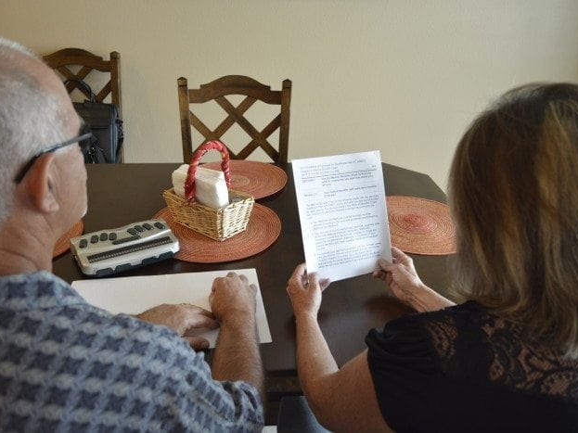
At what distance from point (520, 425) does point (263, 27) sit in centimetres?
227

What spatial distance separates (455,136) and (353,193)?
1983 mm

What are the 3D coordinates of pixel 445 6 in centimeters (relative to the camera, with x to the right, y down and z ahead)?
(77, -103, 261)

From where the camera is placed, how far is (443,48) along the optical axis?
107 inches

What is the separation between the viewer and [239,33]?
262cm

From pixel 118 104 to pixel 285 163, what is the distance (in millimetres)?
1048

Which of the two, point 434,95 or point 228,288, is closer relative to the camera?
point 228,288

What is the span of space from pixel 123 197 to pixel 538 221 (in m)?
1.21

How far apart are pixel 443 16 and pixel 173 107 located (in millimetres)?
1444

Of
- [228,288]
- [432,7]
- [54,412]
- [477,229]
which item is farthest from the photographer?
[432,7]

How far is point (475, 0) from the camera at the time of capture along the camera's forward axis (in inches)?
102

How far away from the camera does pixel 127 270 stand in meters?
1.26

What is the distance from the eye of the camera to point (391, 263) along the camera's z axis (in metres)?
1.22

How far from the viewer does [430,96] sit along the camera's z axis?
2.83m

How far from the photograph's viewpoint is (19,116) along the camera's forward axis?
2.39ft

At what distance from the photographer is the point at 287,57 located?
2.68 m

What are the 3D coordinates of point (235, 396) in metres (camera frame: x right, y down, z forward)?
(-0.09, 0.29, 0.86)

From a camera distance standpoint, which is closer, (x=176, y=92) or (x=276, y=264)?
(x=276, y=264)

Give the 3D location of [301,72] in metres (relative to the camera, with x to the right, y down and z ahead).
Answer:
(0.07, -0.74, 2.72)

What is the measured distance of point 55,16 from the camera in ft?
8.44

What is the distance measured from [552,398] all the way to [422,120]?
232 cm

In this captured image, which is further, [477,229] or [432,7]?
[432,7]

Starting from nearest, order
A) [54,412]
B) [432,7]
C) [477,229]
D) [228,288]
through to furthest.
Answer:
[54,412]
[477,229]
[228,288]
[432,7]
